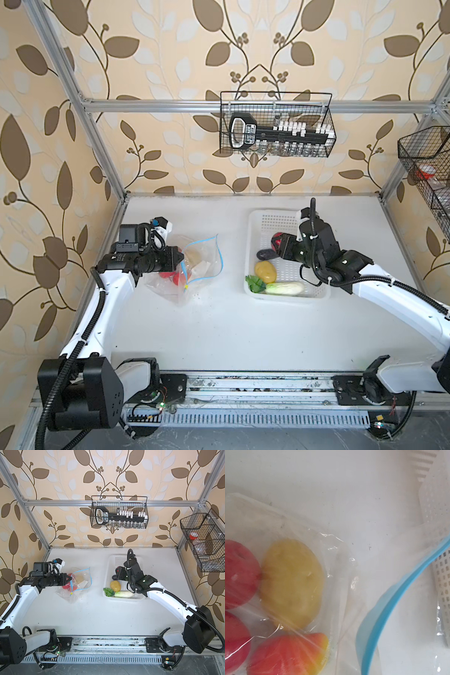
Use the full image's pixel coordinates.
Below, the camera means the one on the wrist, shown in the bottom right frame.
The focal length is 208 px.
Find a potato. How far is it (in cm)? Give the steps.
Position in the image: (291, 582)
Opposite edges: (284, 627), (298, 541)
Apparent span = sqrt((298 - 284)**2 + (627 - 541)**2) = 87 px
True span ~ 9.0 cm
Distance from the camera = focal length * true span / apparent span = 208 * 9.0 / 87 = 21.5 cm
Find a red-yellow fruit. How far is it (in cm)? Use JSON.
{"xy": [287, 662], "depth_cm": 20.2}
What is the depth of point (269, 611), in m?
0.213
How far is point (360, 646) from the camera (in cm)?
10.3
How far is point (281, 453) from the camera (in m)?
0.291
